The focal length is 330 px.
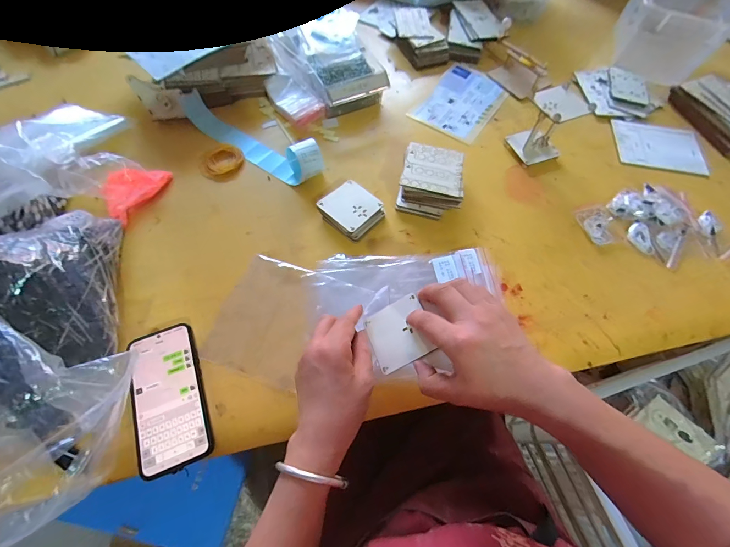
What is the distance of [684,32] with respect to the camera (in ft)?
2.23

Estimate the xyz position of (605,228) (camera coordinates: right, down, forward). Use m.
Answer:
(0.378, -0.071, 0.521)

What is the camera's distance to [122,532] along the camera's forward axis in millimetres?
593

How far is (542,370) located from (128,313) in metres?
0.50

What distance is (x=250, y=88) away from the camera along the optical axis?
0.64 metres

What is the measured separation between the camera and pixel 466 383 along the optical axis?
11.85 inches

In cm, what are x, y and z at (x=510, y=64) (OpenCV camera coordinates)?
(30.6, -43.9, 69.5)

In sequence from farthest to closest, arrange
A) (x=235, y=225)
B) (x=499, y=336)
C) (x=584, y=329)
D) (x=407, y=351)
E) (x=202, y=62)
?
(x=202, y=62)
(x=235, y=225)
(x=584, y=329)
(x=407, y=351)
(x=499, y=336)

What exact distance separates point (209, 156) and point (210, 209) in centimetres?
11.6

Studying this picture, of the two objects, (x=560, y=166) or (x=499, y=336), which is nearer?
(x=499, y=336)

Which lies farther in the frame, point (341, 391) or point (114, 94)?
point (114, 94)

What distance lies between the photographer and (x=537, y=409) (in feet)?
0.93

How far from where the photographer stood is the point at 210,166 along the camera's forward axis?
1.838ft

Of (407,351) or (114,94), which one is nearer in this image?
(407,351)

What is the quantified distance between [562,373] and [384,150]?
45.3 centimetres

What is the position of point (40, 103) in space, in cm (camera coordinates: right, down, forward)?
(-59.9, -31.5, 61.2)

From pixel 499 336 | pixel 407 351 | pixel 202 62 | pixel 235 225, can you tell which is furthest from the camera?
pixel 202 62

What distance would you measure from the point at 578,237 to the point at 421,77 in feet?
1.48

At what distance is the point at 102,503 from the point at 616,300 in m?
0.91

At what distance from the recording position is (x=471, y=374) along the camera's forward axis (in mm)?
292

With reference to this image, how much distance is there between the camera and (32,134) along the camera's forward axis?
483mm

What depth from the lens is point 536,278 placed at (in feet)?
1.59

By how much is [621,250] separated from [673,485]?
1.160ft
